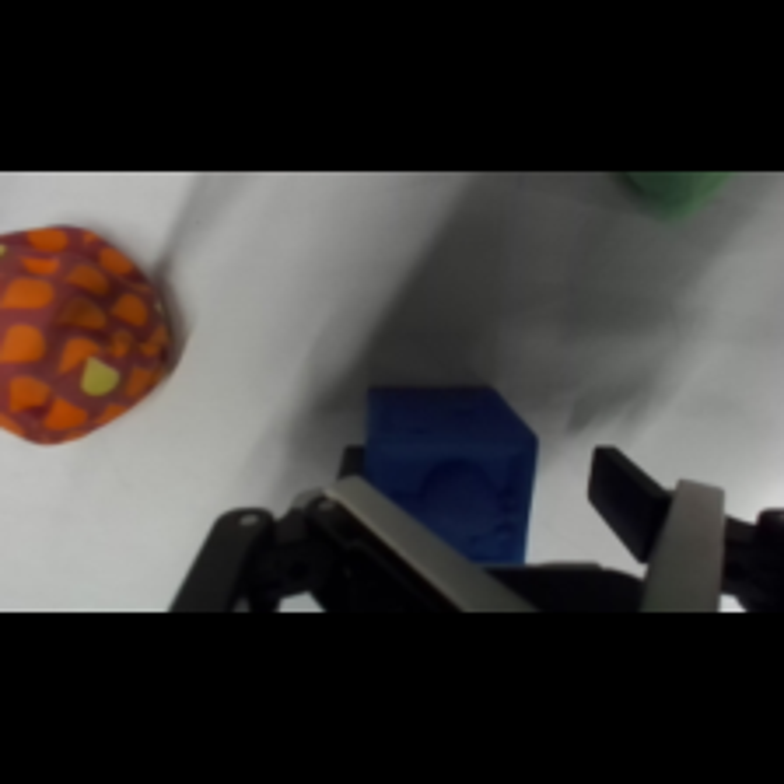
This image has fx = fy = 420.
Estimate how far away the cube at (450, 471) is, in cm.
13.8
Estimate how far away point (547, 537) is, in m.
0.210
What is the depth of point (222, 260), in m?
0.163
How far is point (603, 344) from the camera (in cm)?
18.1
